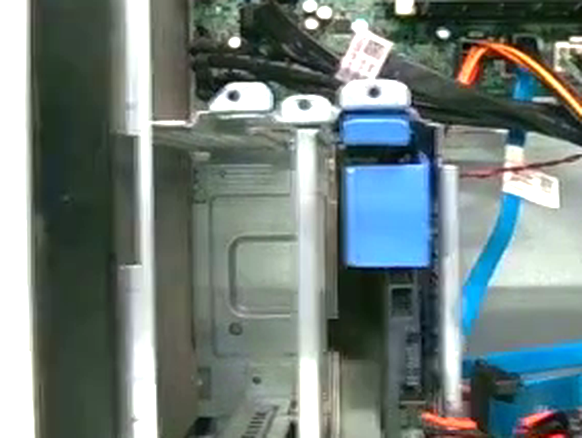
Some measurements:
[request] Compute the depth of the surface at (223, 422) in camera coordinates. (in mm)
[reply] 366 millimeters
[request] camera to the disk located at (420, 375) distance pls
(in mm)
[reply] 218 millimeters
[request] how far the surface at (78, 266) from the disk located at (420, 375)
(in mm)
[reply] 92 millimeters
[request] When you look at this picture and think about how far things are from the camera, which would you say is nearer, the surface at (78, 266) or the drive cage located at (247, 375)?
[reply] The surface at (78, 266)
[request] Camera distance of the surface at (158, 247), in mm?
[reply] 307 millimeters
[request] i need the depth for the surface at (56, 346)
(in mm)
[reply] 203 millimeters
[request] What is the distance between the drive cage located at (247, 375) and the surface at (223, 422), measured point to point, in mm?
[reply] 23 millimeters
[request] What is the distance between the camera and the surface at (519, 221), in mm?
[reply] 364 millimeters
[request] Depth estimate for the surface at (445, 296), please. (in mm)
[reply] 221 millimeters
